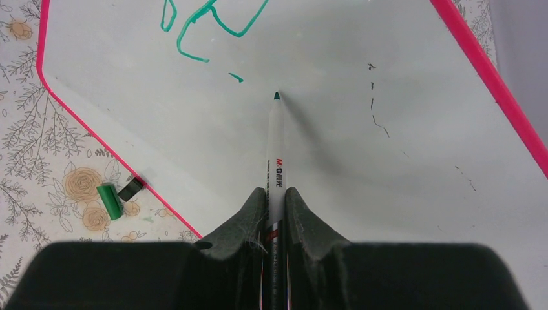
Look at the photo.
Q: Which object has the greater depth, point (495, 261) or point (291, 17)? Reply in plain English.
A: My answer is point (291, 17).
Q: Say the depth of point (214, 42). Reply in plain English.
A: Depth: 17 cm.
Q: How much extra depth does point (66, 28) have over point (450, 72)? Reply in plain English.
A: I'd say 8 cm.
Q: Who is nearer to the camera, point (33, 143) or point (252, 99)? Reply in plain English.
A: point (252, 99)
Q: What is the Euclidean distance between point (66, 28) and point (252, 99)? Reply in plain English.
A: I get 16 cm.
